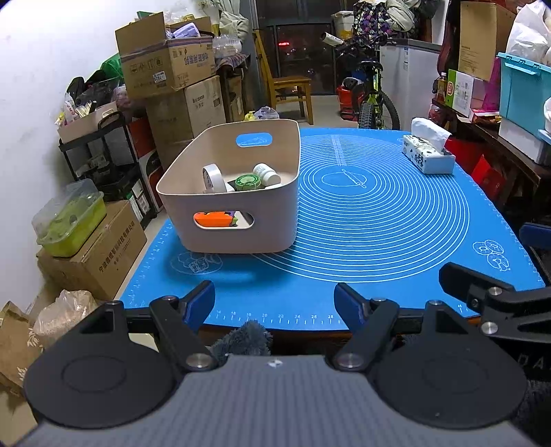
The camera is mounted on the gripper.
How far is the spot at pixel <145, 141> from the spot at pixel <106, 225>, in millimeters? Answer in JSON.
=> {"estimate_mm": 489}
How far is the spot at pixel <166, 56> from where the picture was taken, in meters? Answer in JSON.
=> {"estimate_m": 0.792}
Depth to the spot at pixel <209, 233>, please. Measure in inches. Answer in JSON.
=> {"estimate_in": 13.6}
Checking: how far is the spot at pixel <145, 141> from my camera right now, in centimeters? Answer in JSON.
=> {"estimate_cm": 112.5}
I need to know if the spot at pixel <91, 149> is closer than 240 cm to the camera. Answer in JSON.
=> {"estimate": true}
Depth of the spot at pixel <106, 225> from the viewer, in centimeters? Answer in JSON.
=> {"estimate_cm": 87.7}
